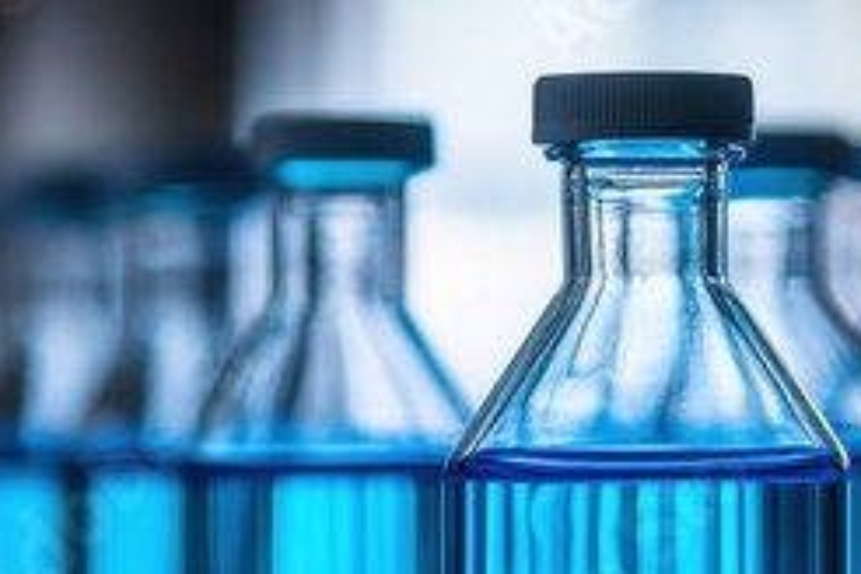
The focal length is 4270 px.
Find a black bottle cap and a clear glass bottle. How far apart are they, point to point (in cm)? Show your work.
Black bottle cap: pixel (642, 106), depth ≈ 80.6 cm
Clear glass bottle: pixel (645, 572), depth ≈ 81.6 cm
Offset across the image ≈ 8.8 cm
Depth offset = 81.6 - 80.6 = 1.0 cm
Straight-line distance = √(offset across the image² + depth offset²) = √(8.8² + 1.0²) = 8.9 cm
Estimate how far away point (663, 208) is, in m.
0.835
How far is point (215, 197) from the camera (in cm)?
103.5
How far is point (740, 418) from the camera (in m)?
0.826
